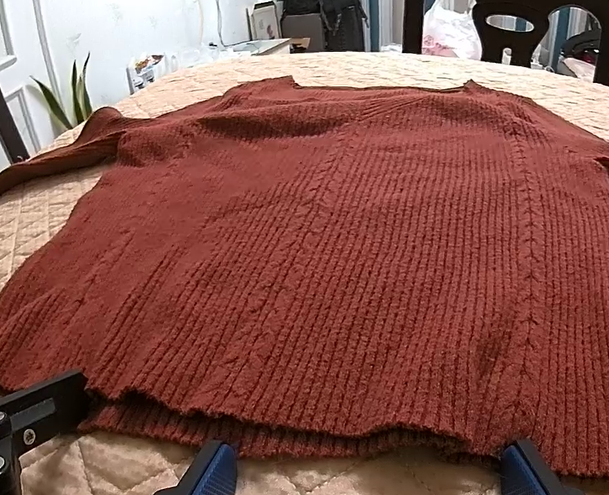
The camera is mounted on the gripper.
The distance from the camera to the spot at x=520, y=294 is 14.6cm.
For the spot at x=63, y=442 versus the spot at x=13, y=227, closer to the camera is the spot at x=63, y=442.
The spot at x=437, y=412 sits 10.3cm from the camera.
